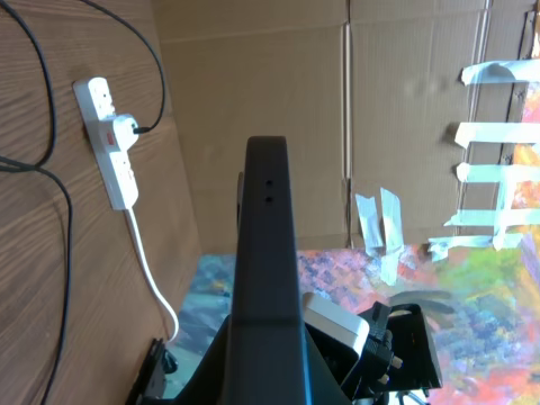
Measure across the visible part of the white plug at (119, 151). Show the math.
Actual span ≈ 20.0 cm
Opposite edges: (95, 78), (136, 199)
Span in the image = √((136 − 95)² + (199 − 78)²) = 128 px
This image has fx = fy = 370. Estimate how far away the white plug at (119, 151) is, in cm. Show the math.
Distance = focal length × actual span / span in the image = 370 × 20.0 / 128 = 57.8 cm
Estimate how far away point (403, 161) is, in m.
0.978
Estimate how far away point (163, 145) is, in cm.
85.0
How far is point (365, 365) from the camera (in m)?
0.211
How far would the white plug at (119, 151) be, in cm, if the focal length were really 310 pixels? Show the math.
Distance = focal length × actual span / span in the image = 310 × 20.0 / 128 = 48.4 cm
